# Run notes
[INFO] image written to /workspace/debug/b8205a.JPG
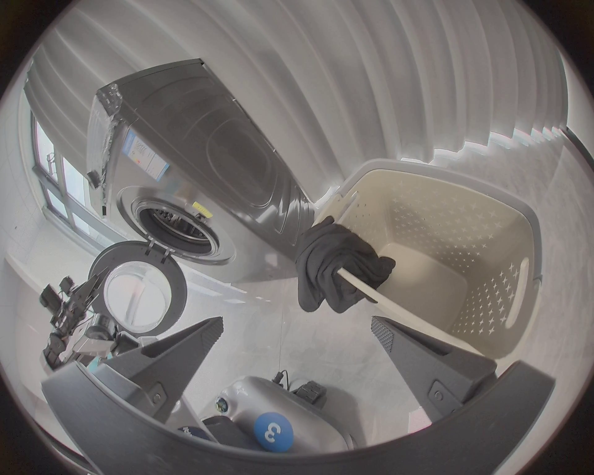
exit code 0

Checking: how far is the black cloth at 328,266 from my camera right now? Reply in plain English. The black cloth at 328,266 sits 9.7 in from the camera.
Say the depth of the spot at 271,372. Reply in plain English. The depth of the spot at 271,372 is 20.3 in.
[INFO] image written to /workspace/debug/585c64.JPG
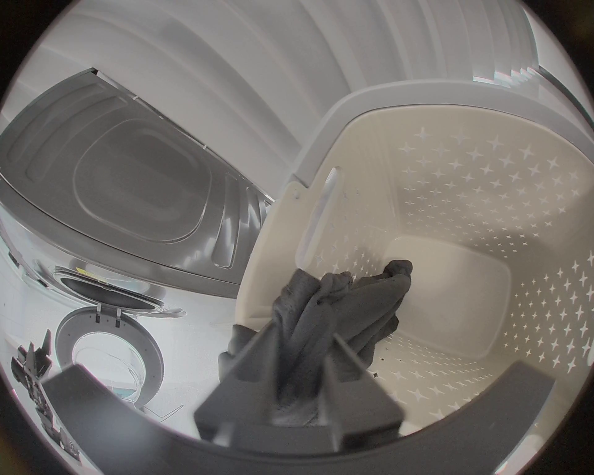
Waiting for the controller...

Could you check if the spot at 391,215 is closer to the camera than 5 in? No.
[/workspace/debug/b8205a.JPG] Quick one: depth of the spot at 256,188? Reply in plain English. The distance from the camera to the spot at 256,188 is 17.8 in.
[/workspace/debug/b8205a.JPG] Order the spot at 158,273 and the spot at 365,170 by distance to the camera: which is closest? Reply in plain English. Weighing the spot at 158,273 against the spot at 365,170 for camera distance, the nearer is the spot at 365,170.
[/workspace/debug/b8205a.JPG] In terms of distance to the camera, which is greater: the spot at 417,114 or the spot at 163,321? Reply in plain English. Between the spot at 417,114 and the spot at 163,321, the one lying at greater depth is the spot at 163,321.
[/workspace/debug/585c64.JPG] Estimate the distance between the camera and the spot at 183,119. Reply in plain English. Measured from the camera, the spot at 183,119 is 12.3 in away.
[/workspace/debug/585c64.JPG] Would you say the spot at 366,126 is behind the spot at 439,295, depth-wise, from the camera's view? No.
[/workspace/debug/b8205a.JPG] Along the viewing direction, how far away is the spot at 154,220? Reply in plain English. The photo places the spot at 154,220 at a depth of 19.6 in.
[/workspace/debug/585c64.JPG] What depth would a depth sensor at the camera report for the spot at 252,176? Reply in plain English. Relative to the camera, the spot at 252,176 sits at a depth of 20.5 in.
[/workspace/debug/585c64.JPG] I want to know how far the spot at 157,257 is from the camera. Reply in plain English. Relative to the camera, the spot at 157,257 sits at a depth of 7.6 in.
